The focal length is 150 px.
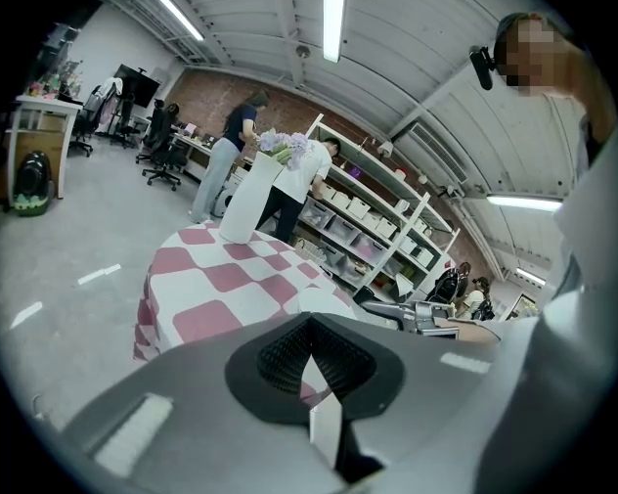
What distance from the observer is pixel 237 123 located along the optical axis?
110.0 cm

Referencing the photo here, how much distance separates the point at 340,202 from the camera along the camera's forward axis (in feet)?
6.516

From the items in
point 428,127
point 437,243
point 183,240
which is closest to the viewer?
point 183,240

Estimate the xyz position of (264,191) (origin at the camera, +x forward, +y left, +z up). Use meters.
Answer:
(0.344, 0.110, 0.138)

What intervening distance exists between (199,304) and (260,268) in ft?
0.572

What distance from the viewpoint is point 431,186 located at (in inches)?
90.52

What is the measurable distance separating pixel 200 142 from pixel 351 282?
12.361 feet

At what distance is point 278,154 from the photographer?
287 millimetres

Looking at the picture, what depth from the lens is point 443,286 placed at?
1.858m

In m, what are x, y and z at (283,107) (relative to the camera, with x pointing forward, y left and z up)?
(2.083, 0.485, 2.590)

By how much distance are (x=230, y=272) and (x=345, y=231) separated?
6.373ft

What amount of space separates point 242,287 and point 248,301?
3.5 centimetres

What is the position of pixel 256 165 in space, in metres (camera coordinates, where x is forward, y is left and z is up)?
(0.313, 0.125, 0.193)

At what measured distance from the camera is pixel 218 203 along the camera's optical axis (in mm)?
1748

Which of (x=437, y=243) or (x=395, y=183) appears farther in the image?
(x=437, y=243)

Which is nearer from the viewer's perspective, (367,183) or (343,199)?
(343,199)

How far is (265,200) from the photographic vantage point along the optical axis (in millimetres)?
363

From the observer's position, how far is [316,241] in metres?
2.512

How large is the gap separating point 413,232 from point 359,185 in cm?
122.0

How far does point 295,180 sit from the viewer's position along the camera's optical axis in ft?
4.647

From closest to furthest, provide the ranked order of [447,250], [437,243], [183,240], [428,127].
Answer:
[183,240] < [428,127] < [447,250] < [437,243]

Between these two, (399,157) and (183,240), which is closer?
(183,240)

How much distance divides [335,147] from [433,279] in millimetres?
2791
